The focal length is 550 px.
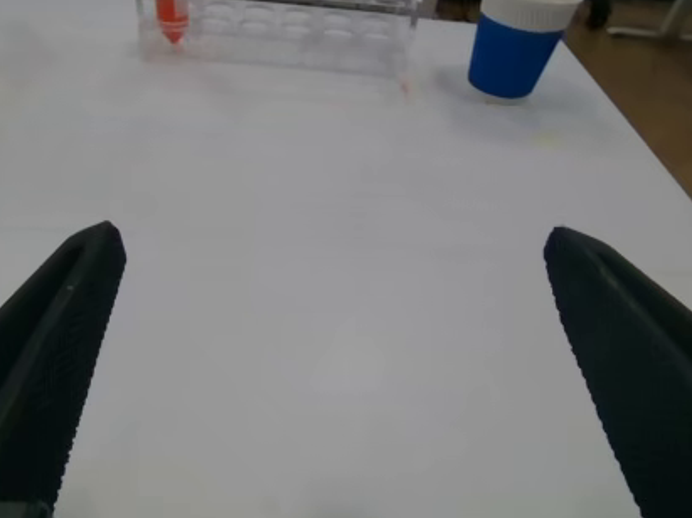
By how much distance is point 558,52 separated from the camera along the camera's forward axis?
0.608 meters

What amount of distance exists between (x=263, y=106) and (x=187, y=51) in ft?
0.373

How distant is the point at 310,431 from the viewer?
0.244 meters

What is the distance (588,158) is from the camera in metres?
0.450

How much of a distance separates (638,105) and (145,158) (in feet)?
7.827

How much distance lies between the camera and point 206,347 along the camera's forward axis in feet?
0.875

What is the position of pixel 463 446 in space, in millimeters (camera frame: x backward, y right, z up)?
(-251, 52, -85)

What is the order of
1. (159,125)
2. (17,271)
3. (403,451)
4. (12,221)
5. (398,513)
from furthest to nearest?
1. (159,125)
2. (12,221)
3. (17,271)
4. (403,451)
5. (398,513)

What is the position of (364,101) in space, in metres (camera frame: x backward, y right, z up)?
(-0.474, 0.014, 0.135)

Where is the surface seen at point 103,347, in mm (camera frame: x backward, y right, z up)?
(-257, -119, -43)

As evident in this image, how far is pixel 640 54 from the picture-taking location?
2.713 meters

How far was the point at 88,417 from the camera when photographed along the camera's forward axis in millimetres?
231

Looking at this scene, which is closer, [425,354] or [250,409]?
[250,409]

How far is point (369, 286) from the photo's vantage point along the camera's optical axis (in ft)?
1.030

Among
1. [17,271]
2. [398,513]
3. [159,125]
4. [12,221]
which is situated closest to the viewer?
[398,513]

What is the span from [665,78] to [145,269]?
2.819m

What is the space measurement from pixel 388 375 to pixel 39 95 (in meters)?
0.357

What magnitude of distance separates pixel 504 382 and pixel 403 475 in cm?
7.6

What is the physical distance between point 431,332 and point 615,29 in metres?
3.129

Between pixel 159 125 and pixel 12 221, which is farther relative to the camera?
pixel 159 125

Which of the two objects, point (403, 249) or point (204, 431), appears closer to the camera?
point (204, 431)

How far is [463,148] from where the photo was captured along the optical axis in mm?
438

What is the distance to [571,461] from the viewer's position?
25.4 cm
